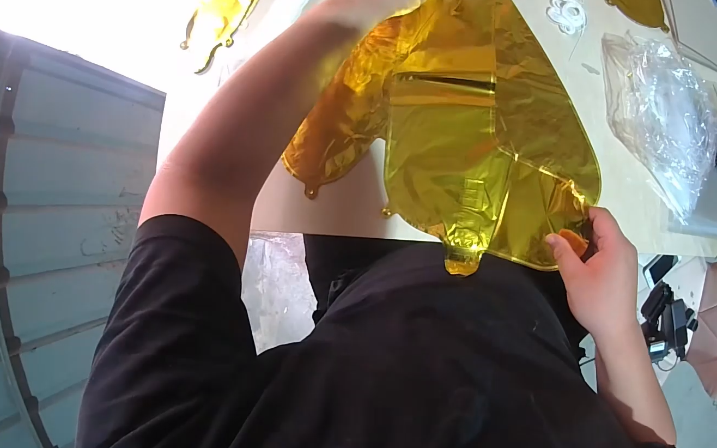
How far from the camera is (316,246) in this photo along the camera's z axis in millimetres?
614

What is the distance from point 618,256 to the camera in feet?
0.805

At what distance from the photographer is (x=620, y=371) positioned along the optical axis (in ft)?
0.811

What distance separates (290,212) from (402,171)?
14.5 cm

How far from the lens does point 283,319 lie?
1313 mm

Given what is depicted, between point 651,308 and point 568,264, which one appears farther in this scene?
point 651,308

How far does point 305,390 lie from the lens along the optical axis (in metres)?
0.211

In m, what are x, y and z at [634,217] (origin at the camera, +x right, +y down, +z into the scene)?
(0.352, -0.011, 0.322)

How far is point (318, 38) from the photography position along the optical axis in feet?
0.930

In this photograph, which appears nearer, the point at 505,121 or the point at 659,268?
the point at 505,121

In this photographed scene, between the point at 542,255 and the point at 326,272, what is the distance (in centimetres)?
37.8

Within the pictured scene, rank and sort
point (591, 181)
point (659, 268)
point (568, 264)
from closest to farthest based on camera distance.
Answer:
point (568, 264) → point (591, 181) → point (659, 268)

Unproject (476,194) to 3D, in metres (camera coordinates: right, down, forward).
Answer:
(0.134, -0.035, 0.364)

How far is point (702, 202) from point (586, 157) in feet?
0.702

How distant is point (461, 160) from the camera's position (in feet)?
1.199

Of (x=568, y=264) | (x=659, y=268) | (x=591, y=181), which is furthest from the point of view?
(x=659, y=268)

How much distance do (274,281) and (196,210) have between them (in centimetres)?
113.3

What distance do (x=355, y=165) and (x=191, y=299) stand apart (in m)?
0.252

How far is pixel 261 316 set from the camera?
1.348m

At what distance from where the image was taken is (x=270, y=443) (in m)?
0.162

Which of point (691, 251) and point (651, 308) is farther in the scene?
point (651, 308)

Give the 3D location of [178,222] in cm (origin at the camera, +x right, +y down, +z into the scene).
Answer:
(-13.4, -0.2, 22.4)

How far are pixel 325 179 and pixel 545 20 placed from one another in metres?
0.365
